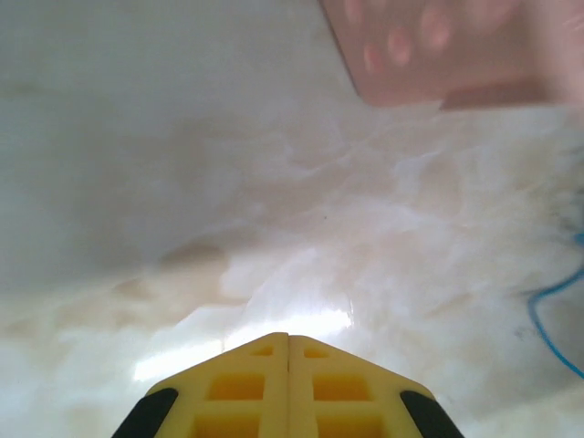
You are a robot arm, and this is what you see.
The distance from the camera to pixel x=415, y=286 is 14.9 cm.
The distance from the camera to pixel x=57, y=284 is 11.7 cm.
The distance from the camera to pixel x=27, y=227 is 11.1 cm.
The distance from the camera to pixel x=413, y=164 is 13.8 cm.
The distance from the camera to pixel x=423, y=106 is 13.5 cm.
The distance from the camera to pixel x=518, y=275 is 16.1 cm.
